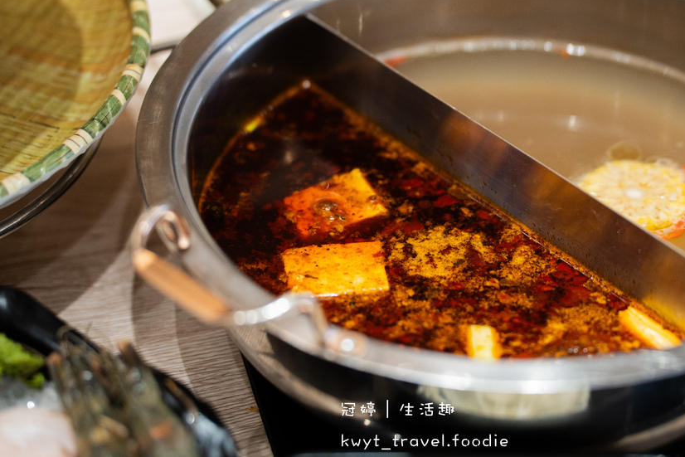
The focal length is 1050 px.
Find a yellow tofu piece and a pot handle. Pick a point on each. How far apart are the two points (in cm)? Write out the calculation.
Yellow tofu piece: at (337, 269), depth ≈ 48.7 cm
Pot handle: at (208, 298), depth ≈ 37.0 cm
Gap across the image ≈ 3.6 cm
Depth gap = 48.7 − 37.0 = 11.7 cm
Distance = √(gap across the image² + depth gap²) = √(3.6² + 11.7²) = 12.2 cm
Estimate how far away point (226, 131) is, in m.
0.555
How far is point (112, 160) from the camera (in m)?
0.590
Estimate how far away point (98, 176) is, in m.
0.580
